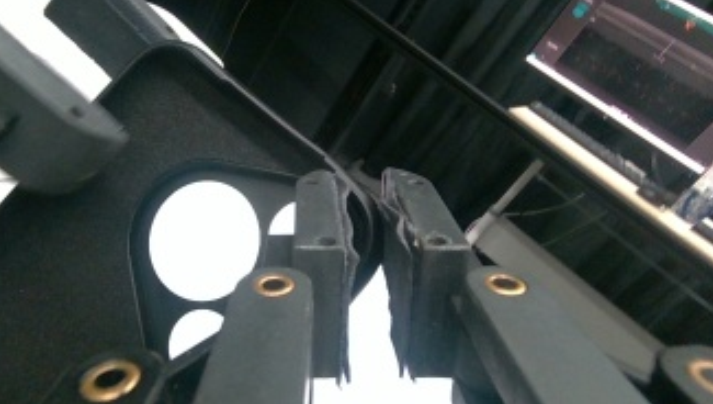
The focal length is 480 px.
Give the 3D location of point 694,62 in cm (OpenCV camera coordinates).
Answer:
(94.8, -39.5, 140.0)

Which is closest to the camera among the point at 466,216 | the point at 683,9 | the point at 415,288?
the point at 415,288

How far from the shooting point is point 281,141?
0.097 metres

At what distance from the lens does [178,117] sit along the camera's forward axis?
95mm

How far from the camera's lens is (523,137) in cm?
109.2

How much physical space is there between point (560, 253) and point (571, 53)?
2.587ft

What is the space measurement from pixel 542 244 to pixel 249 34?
1.363 meters

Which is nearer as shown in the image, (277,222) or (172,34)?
(277,222)

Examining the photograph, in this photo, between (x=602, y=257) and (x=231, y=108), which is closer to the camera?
(x=231, y=108)

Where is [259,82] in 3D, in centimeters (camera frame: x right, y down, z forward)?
(-34.0, -42.0, 163.4)

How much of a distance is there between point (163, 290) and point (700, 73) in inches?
66.53

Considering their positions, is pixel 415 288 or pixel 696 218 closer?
pixel 415 288

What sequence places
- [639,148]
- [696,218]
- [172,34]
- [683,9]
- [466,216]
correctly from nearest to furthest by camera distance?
1. [172,34]
2. [696,218]
3. [683,9]
4. [639,148]
5. [466,216]

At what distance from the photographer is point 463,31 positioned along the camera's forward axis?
2031mm

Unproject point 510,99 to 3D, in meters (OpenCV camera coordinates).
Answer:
(0.633, -0.426, 2.018)

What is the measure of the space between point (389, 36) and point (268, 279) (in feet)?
3.896

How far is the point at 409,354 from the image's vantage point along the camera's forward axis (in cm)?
8.4

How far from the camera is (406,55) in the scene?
117.3cm

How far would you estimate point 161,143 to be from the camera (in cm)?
9.3

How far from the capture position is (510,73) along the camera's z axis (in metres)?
1.993

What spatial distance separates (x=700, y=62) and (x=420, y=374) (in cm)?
167.2

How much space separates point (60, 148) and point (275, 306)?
0.060m

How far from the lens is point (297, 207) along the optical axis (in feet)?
0.285
